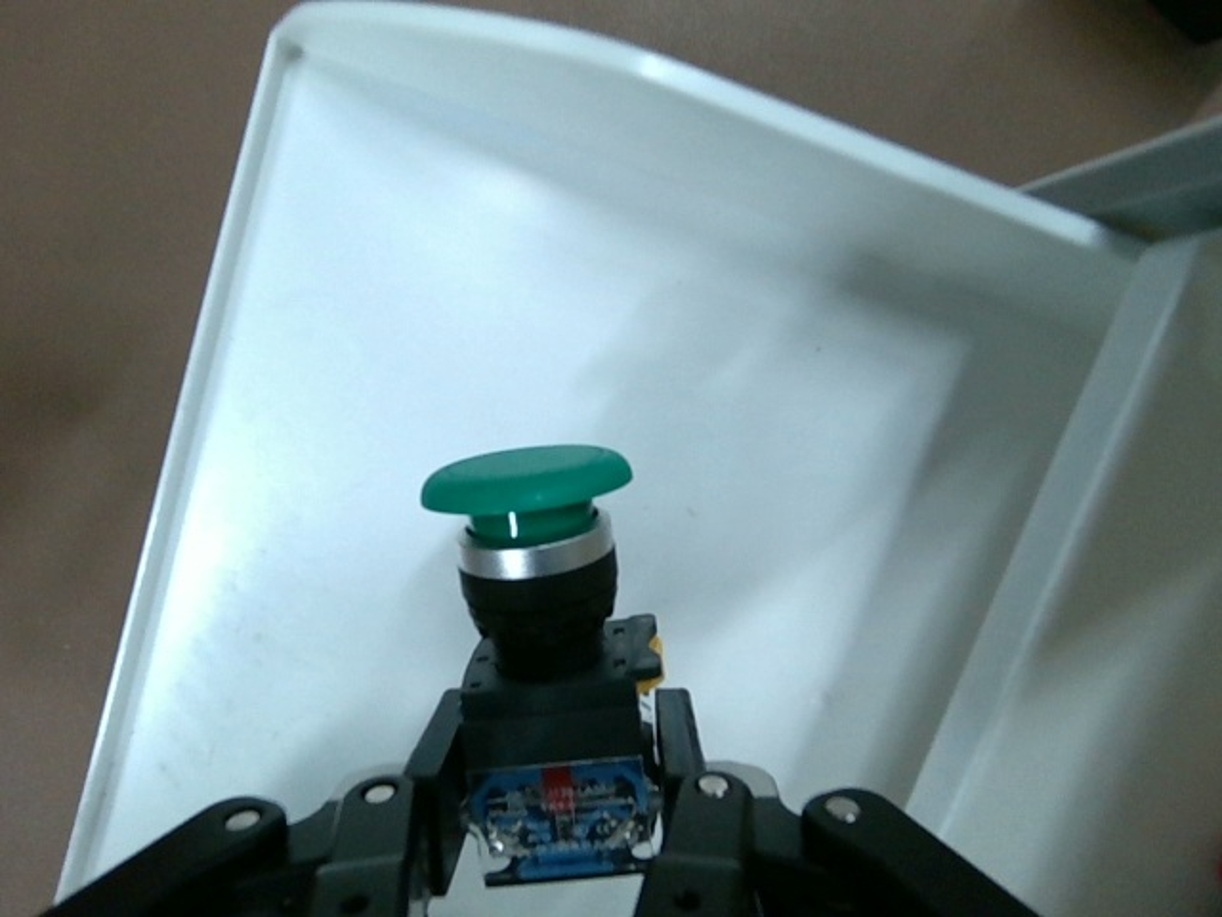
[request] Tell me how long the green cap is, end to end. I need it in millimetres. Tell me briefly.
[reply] Best guess, 35 mm.
